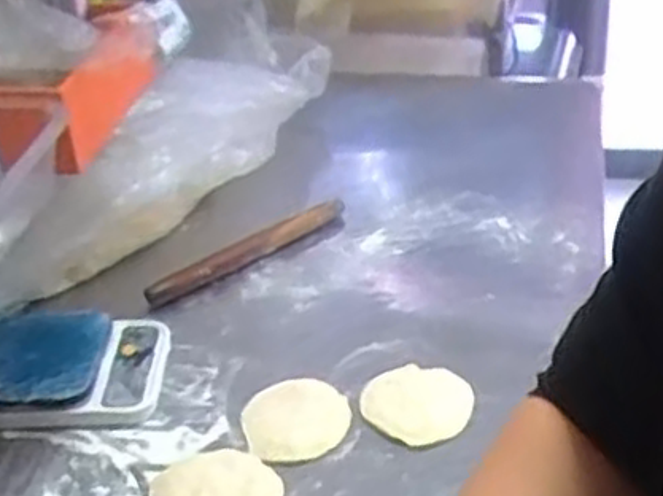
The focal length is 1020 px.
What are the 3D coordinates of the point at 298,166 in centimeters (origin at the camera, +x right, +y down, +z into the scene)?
(-4.3, -10.7, 134.2)

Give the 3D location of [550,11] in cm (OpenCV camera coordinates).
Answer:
(55.5, -59.7, 259.0)

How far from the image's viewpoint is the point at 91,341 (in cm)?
95.8

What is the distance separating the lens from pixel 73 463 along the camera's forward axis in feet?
2.838

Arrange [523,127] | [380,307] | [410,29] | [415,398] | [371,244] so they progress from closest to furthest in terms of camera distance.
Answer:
1. [415,398]
2. [380,307]
3. [371,244]
4. [523,127]
5. [410,29]

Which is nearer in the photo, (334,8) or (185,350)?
(185,350)

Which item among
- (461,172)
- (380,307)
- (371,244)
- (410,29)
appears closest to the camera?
(380,307)

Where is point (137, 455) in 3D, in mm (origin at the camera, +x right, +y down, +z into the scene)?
(-165, 177, 874)

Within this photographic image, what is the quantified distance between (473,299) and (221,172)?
32.3cm

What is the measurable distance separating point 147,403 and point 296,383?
134 mm

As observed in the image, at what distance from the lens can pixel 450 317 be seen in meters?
0.998

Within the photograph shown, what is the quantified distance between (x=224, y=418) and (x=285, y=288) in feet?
0.639

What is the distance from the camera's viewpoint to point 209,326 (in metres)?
1.014

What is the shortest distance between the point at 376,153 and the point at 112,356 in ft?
1.580

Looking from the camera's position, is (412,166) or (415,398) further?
(412,166)

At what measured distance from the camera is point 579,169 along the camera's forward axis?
49.51 inches

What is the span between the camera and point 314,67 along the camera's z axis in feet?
4.423

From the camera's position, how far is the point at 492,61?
5.662 feet

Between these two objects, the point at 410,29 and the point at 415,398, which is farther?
the point at 410,29

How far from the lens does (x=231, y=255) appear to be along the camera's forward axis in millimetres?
1082

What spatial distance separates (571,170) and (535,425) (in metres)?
0.861

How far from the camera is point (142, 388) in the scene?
3.008ft

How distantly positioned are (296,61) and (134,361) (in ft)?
1.694
